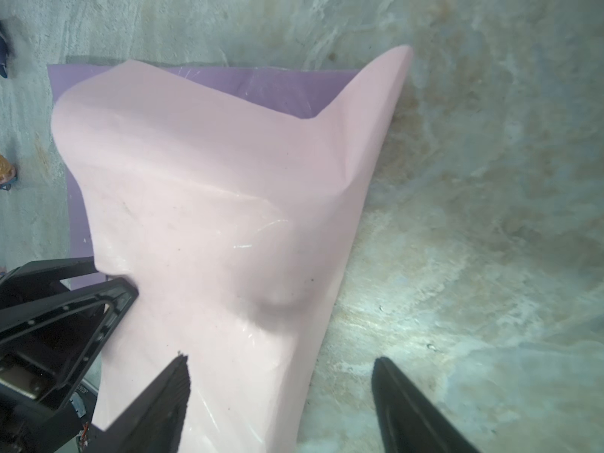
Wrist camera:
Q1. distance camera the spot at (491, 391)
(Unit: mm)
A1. 151

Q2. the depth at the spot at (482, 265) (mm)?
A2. 144

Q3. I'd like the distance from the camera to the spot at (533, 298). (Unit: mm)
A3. 138

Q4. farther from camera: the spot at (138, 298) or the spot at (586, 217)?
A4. spot at (138, 298)

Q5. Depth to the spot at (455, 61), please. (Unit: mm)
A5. 135

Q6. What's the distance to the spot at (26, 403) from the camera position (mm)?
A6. 136

